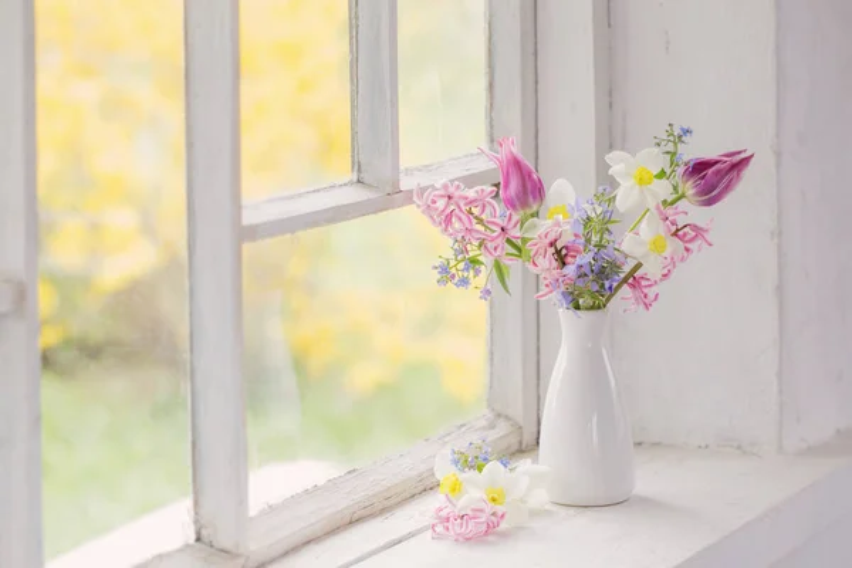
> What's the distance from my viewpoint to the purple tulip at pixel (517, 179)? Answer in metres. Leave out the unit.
1.6
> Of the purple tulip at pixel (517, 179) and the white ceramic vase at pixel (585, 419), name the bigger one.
white ceramic vase
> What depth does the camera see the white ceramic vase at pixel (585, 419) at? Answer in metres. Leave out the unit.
1.7
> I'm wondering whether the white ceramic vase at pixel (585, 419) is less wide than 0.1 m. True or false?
True.
